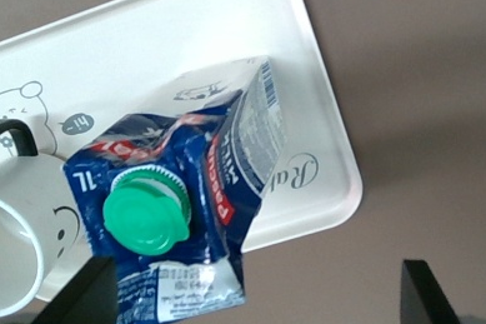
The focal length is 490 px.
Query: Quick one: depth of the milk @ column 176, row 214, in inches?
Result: It's about 6.9 inches away.
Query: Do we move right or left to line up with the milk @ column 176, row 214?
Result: Easy: left.
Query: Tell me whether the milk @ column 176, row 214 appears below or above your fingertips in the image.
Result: In the image, the milk @ column 176, row 214 is above the fingertips.
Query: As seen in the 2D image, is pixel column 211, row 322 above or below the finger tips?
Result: Pixel column 211, row 322 appears below the finger tips in the 2D image.
